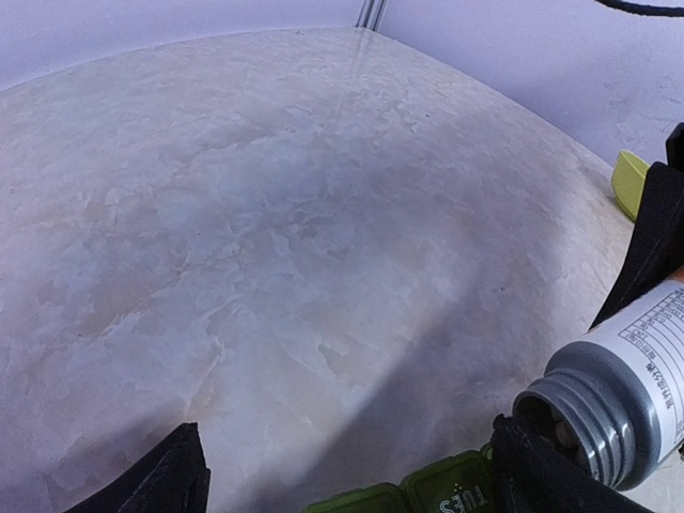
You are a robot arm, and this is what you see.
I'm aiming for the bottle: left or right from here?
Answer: right
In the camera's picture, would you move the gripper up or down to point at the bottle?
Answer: up
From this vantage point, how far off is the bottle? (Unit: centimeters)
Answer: approx. 7.3 cm
